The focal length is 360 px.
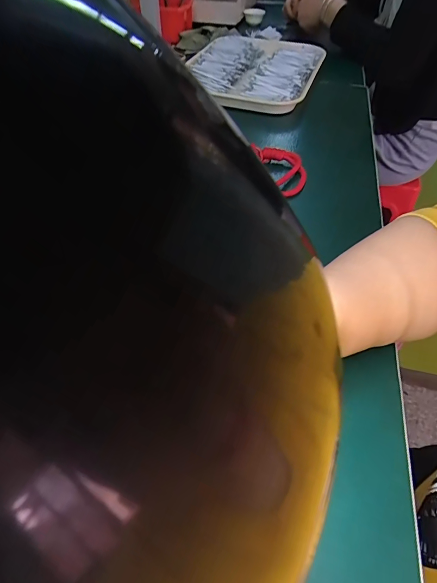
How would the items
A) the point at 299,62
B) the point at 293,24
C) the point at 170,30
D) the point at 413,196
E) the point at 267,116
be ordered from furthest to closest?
the point at 413,196 → the point at 293,24 → the point at 170,30 → the point at 299,62 → the point at 267,116

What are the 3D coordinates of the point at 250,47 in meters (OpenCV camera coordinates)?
(0.064, -0.493, 0.719)

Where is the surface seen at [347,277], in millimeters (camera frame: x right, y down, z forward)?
(82, -9, 227)

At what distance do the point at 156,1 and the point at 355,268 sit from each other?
0.798 metres

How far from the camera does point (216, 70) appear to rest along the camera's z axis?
2.032 feet

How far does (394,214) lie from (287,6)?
2.267 ft

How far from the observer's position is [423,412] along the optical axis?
1.051m

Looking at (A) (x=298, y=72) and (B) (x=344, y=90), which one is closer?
(A) (x=298, y=72)

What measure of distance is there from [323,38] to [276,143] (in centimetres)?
53.5

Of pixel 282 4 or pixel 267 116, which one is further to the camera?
pixel 282 4

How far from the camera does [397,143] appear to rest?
0.932 meters

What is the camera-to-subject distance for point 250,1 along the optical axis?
108.0cm

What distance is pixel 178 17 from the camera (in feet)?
2.593

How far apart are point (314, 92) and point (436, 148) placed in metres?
0.411

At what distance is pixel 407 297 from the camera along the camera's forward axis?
0.234 m

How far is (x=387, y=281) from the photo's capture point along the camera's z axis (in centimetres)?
23.2

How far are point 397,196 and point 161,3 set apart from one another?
0.805m

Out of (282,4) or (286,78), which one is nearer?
(286,78)

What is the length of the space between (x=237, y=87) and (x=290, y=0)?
67.8cm

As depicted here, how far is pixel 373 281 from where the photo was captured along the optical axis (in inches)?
9.04

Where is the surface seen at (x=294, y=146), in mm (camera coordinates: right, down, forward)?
(114, -218, 534)

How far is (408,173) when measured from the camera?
991mm

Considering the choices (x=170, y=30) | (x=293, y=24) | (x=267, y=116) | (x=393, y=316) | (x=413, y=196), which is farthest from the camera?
(x=413, y=196)
